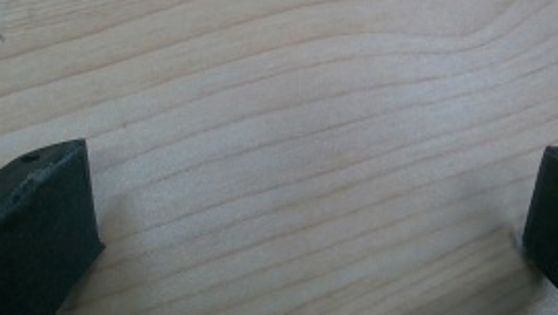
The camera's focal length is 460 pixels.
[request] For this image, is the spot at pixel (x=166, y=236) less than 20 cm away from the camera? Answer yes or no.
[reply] Yes.
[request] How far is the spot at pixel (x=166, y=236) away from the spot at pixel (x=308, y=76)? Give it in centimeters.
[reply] 5.3 cm.
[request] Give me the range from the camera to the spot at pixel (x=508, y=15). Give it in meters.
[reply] 0.127 m.
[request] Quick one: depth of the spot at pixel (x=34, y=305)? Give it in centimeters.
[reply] 6.8 cm.
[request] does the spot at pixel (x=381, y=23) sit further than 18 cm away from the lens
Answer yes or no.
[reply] No.
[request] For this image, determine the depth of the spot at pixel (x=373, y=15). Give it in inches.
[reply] 4.9 in.
